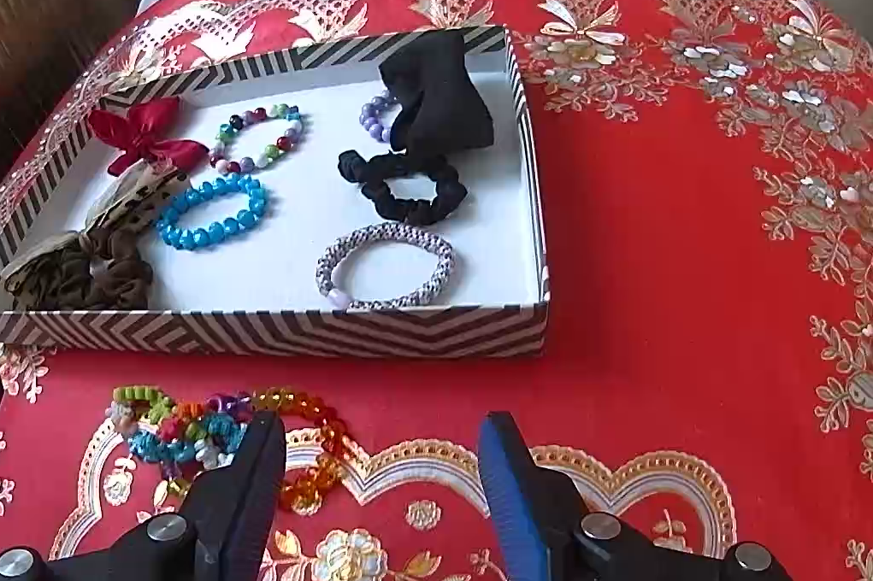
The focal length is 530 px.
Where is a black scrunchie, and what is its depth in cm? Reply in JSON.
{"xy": [370, 174], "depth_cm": 26.9}
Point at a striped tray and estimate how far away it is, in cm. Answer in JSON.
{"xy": [446, 328], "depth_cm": 19.2}
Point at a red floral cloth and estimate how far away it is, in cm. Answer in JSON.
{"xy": [788, 351], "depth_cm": 17.6}
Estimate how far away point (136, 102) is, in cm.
38.7
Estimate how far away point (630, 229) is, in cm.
23.4
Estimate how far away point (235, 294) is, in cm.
25.9
